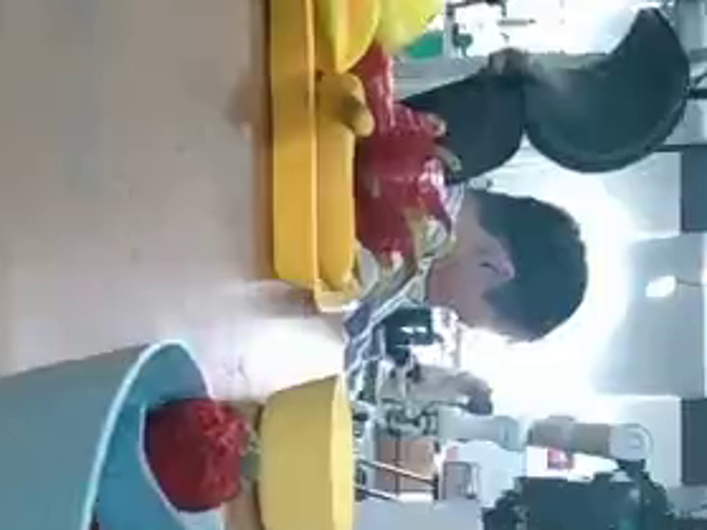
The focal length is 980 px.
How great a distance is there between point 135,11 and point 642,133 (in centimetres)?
86.5

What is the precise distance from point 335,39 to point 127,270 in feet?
1.08

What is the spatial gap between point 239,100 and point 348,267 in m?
0.21

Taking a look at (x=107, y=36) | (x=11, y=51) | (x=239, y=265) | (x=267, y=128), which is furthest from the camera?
(x=267, y=128)

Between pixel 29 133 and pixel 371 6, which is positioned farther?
pixel 371 6

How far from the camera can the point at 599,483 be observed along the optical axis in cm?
245.3

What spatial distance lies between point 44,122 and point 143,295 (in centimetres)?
10.1

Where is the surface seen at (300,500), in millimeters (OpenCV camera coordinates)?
(-31, 136, 552)

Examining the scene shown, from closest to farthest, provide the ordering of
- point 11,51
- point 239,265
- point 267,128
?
point 11,51 → point 239,265 → point 267,128

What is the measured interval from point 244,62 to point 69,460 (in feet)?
1.38

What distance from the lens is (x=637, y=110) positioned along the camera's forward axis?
1152mm

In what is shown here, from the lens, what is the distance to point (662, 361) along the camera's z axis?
7.35 meters

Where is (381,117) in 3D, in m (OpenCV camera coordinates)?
(0.019, -0.103, 0.716)

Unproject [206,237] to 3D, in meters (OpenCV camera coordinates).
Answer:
(-0.072, -0.013, 0.481)

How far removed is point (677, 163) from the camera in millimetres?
7393

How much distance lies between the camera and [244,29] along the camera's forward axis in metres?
0.58

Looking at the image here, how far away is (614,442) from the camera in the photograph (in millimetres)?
2504

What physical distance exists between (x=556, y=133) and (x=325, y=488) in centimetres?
69.7

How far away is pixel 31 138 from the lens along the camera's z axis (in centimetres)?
28.3

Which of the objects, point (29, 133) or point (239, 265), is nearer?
point (29, 133)

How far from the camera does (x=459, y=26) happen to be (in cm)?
728.5

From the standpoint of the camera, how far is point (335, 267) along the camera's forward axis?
736 mm

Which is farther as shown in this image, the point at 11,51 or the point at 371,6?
the point at 371,6
